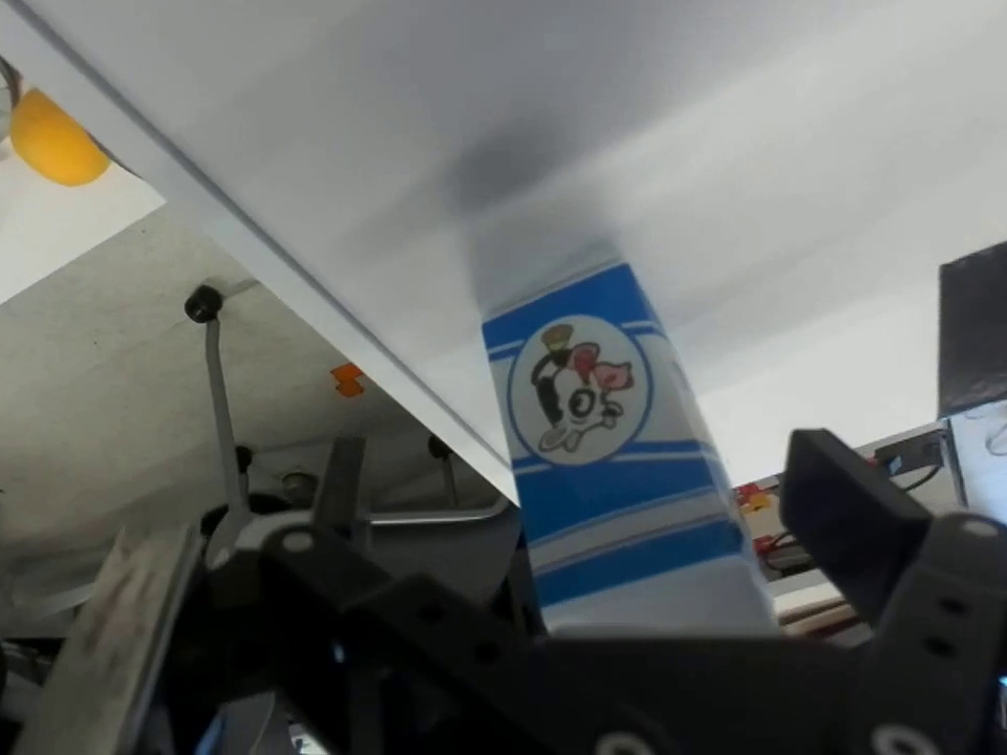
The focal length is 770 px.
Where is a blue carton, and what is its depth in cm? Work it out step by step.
Position in the image: (637, 543)
Opposite edges: (522, 507), (709, 440)
Size in the image = √((709 - 522)² + (507 - 440)²) = 199 px
Actual size ≈ 4.1 cm
Distance = focal length × actual size / size in the image = 770 × 4.1 / 199 = 15.9 cm
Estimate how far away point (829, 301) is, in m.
0.208
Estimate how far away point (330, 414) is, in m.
1.580
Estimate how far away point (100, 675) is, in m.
0.086
